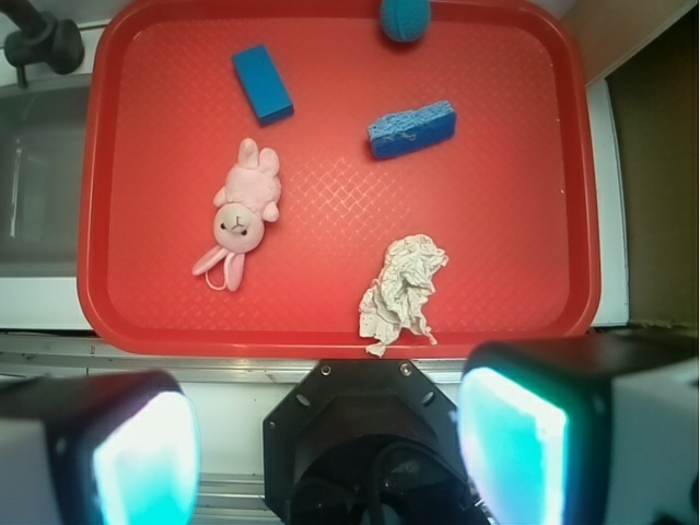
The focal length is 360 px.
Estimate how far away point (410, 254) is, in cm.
26.7
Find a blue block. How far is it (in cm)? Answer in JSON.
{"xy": [264, 83], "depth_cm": 28.1}
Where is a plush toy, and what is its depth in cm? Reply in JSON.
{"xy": [243, 213], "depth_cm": 25.8}
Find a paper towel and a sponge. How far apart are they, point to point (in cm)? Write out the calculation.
Paper towel: pixel (404, 289), depth ~ 26.4 cm
Sponge: pixel (412, 130), depth ~ 27.4 cm
Gap in the image plane ~ 12.1 cm
Depth gap = 27.4 - 26.4 = 1.0 cm
Distance = sqrt(gap in the image plane**2 + depth gap**2) = sqrt(12.1**2 + 1.0**2) = 12.1 cm
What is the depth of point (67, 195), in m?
0.292
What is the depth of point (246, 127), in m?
0.294
